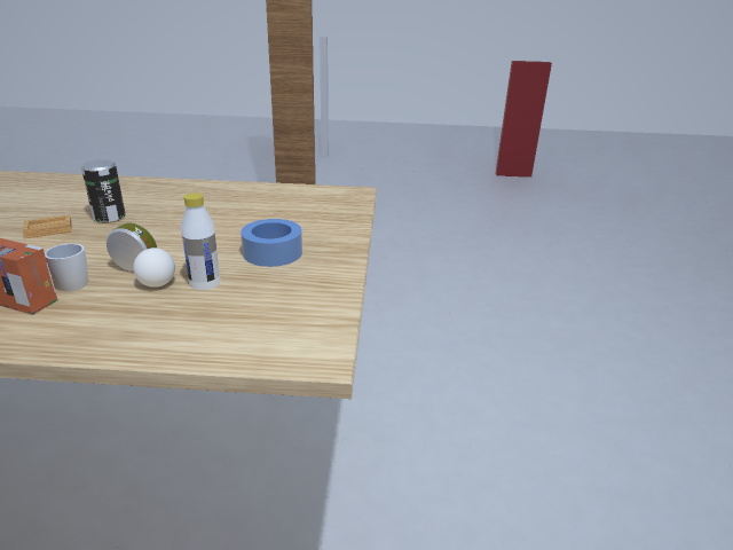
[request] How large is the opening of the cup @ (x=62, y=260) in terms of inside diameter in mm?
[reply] 53
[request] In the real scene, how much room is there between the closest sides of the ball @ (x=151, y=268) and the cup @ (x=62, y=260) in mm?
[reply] 80
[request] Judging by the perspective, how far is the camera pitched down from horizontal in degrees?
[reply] 29
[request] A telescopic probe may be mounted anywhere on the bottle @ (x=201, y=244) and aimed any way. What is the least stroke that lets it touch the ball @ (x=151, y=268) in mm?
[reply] 20
